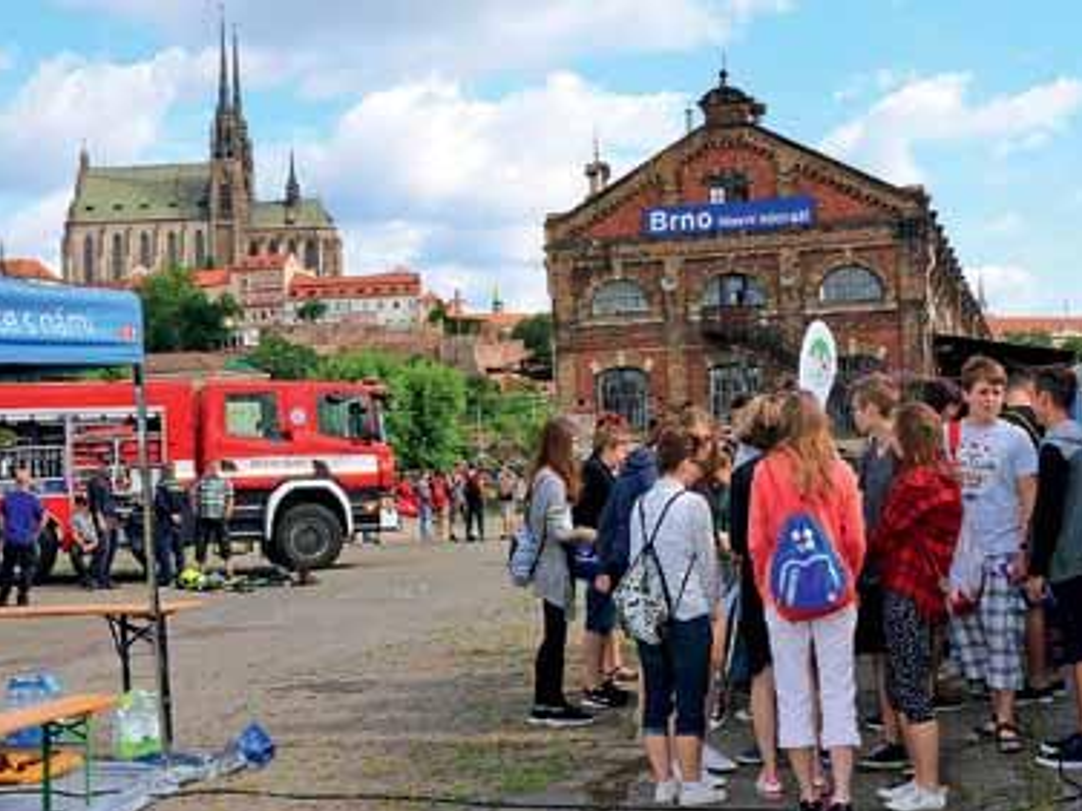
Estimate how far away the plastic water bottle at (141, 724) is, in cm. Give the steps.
Endpoints: (137, 689), (137, 759)
Physical size: about 37.9 cm
Apparent size = 759 - 689 = 70 px
Focal length: about 1720 px
Distance = focal length * physical size / apparent size = 1720 * 37.9 / 70 = 931.3 cm
